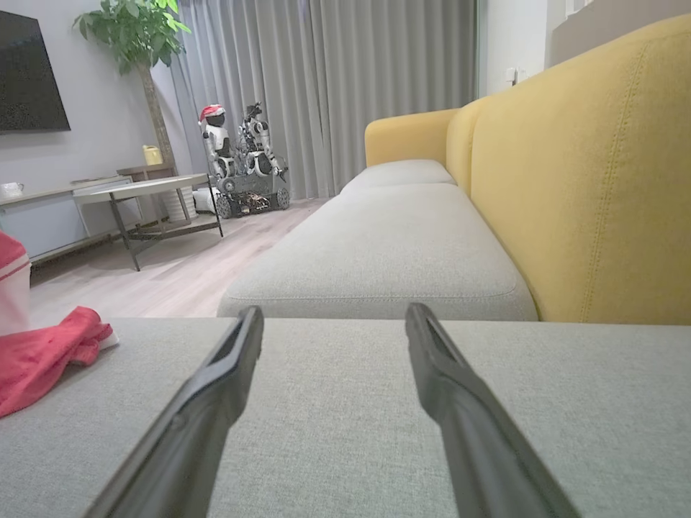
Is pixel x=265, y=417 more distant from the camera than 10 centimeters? Yes.
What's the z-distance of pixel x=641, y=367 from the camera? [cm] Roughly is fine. 29
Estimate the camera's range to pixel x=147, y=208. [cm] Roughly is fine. 305
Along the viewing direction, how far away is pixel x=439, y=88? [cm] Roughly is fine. 335
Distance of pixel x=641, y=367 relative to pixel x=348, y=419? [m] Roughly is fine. 0.25
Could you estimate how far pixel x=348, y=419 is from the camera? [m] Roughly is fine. 0.25
